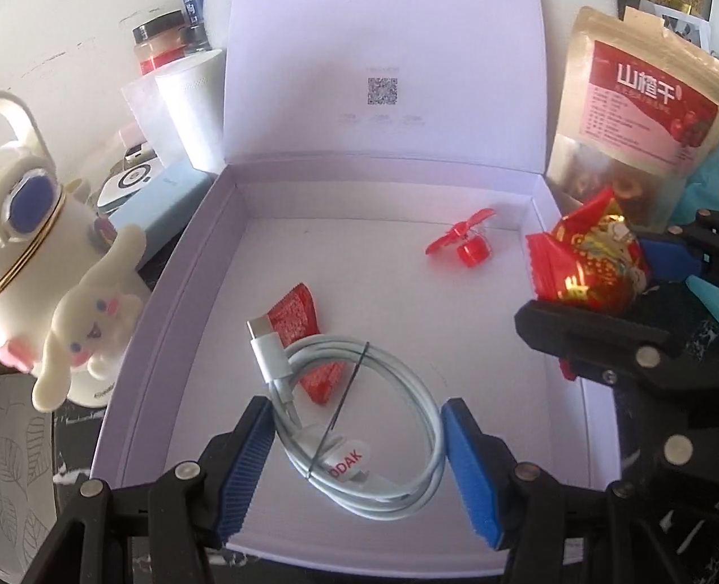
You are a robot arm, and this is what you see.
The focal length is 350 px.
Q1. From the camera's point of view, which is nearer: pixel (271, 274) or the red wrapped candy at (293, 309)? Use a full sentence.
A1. Of pixel (271, 274) and the red wrapped candy at (293, 309), the camera is closer to the red wrapped candy at (293, 309).

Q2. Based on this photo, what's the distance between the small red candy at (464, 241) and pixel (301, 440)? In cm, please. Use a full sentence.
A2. The straight-line distance between the small red candy at (464, 241) and pixel (301, 440) is 17.1 centimetres.

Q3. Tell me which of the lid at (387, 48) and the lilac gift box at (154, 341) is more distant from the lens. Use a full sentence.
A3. Comparing the lilac gift box at (154, 341) and the lid at (387, 48), the more distant object is the lid.

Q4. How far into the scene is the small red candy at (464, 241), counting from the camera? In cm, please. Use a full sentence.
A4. Along the camera's viewing axis, the small red candy at (464, 241) is 22.6 centimetres out.

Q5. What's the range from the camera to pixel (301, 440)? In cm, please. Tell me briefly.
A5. The distance from the camera to pixel (301, 440) is 10.6 centimetres.

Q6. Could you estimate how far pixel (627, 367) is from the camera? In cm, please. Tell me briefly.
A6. The camera sees pixel (627, 367) at a depth of 6.5 centimetres.

